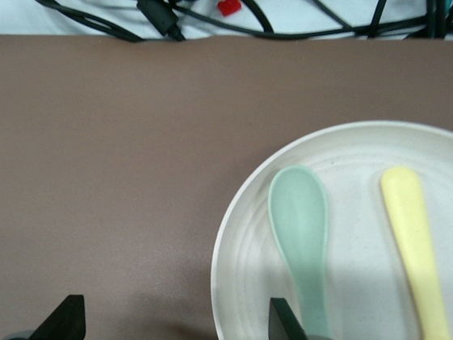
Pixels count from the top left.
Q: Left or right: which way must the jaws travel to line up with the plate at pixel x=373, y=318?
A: right
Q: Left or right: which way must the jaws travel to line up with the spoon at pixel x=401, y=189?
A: right
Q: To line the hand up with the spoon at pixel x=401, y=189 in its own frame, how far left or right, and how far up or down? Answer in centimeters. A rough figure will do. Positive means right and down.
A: 14, -6
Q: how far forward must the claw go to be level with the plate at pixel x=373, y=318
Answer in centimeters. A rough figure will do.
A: 2
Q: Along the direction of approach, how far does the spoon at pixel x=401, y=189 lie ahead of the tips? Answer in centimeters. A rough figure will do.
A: 4
